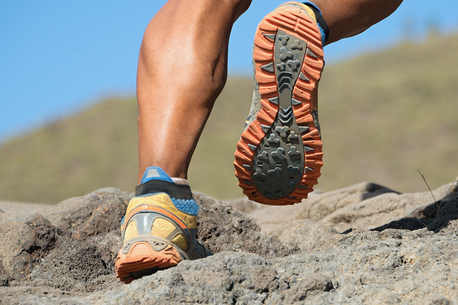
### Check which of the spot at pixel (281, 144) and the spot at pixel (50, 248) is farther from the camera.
the spot at pixel (50, 248)

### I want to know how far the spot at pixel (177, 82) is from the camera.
1077 millimeters

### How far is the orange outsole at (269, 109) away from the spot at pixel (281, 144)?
50 millimeters

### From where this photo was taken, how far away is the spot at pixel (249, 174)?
1104 millimeters

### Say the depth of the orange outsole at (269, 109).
1077 millimeters

